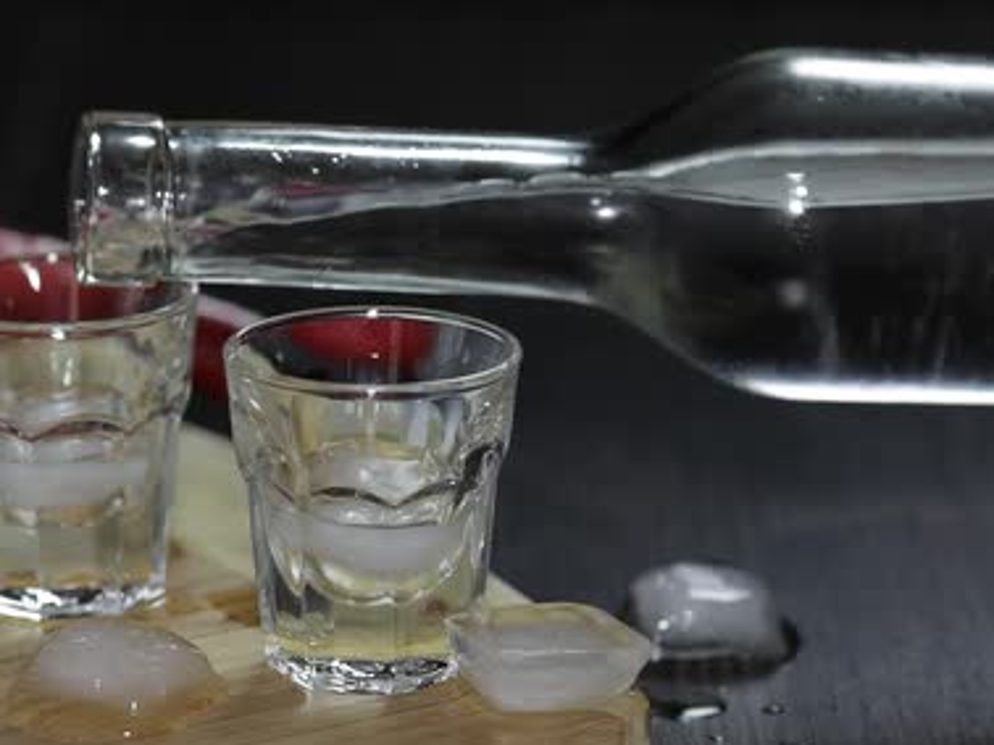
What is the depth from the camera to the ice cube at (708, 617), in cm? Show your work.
Opposite edges: (630, 613), (779, 611)
Actual size across the view: about 2.6 cm
Size in pixels = sqrt((779 - 630)^2 + (613 - 611)^2) = 149 px
Focal length: about 4160 px
Distance = focal length * actual size / size in pixels = 4160 * 2.6 / 149 = 72.6 cm
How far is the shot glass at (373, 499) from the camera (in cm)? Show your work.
Opposite edges: (371, 307), (371, 694)
Actual size across the view: about 6.2 cm
Size in pixels = 694 - 307 = 387 px
Distance = focal length * actual size / size in pixels = 4160 * 6.2 / 387 = 66.6 cm
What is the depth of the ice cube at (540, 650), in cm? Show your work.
Opposite edges: (455, 654), (655, 654)
Actual size across the view: about 3.2 cm
Size in pixels = 655 - 455 = 200 px
Distance = focal length * actual size / size in pixels = 4160 * 3.2 / 200 = 66.6 cm
